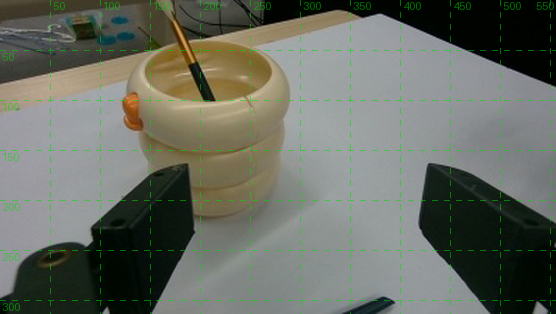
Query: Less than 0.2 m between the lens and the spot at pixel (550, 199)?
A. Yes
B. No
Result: B.
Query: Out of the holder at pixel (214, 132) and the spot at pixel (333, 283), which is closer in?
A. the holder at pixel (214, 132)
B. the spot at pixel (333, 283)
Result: A.
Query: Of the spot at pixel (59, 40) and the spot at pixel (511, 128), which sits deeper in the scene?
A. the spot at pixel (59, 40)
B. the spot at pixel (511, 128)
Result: A.
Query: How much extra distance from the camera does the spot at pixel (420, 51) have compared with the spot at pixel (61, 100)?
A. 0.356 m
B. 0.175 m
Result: B.
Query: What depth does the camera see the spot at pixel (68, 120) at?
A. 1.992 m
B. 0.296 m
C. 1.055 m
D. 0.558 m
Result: B.
